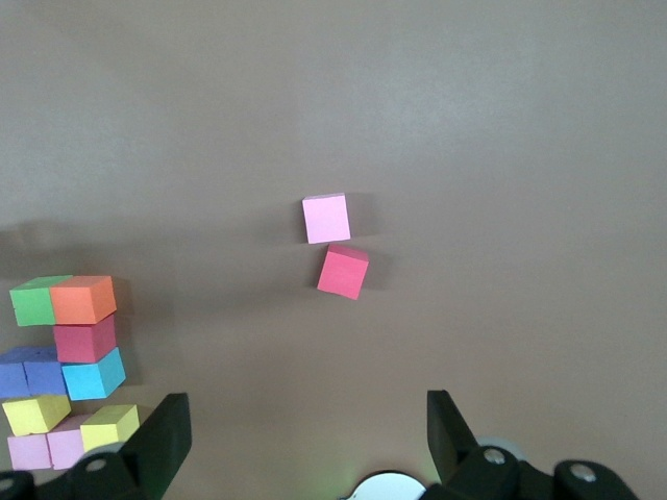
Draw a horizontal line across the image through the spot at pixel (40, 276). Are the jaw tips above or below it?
below
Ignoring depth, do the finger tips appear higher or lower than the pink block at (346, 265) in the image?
lower
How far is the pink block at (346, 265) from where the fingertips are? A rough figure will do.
16 in
